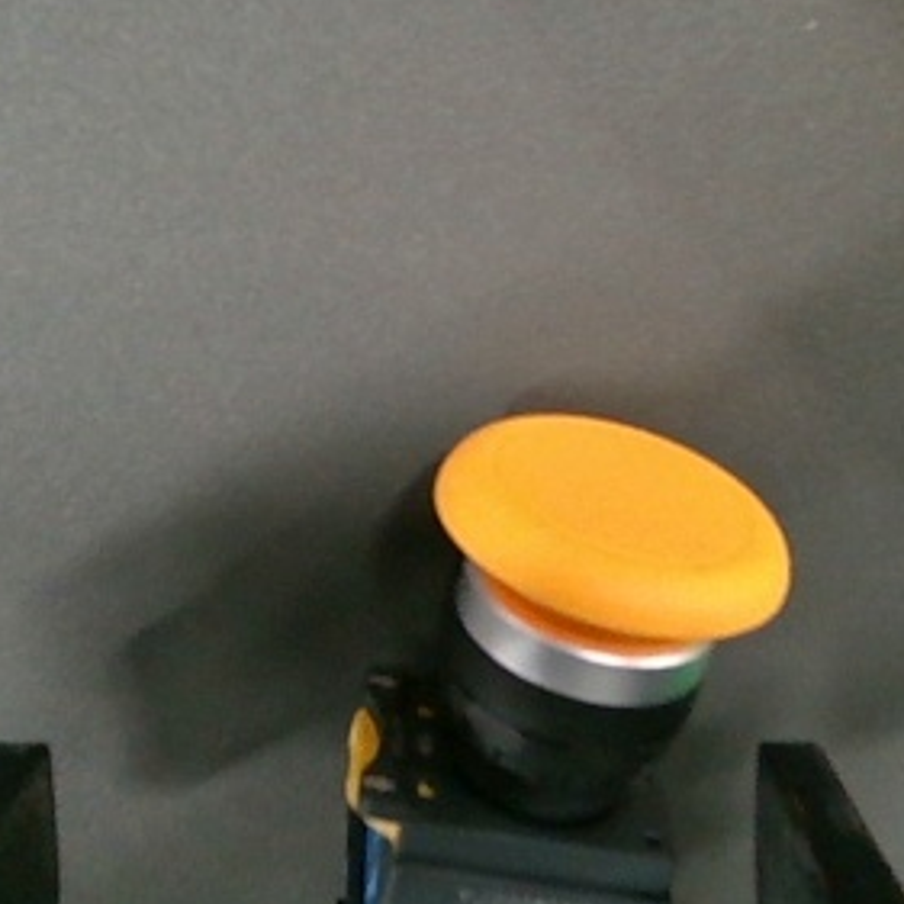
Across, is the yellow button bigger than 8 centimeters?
No.
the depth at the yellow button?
Approx. 13.2 centimeters.
